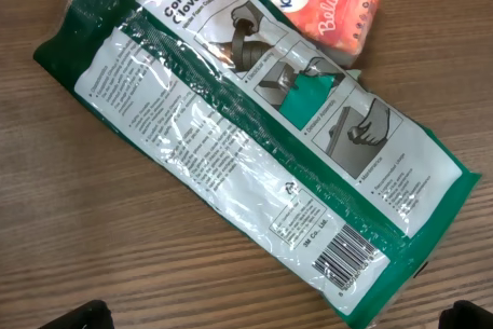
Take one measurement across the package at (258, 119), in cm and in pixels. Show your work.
Physical span ≈ 11.9 cm
Edge pixels: (197, 193), (316, 50)
Span in pixels = √((316 − 197)² + (193 − 50)²) = 186 px
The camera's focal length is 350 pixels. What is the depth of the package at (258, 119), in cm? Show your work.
Distance from the camera = focal length × physical span ÷ span in pixels = 350 × 11.9 ÷ 186 = 22.4 cm
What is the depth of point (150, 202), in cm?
24.8
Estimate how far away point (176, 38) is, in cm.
21.2
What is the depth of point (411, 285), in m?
0.272
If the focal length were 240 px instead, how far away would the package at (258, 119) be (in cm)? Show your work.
Distance from the camera = focal length × physical span ÷ span in pixels = 240 × 11.9 ÷ 186 = 15.4 cm
